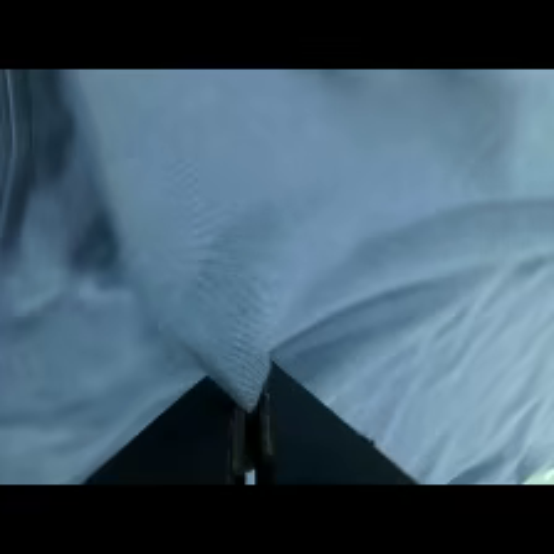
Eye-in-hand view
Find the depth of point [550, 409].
398 millimeters.

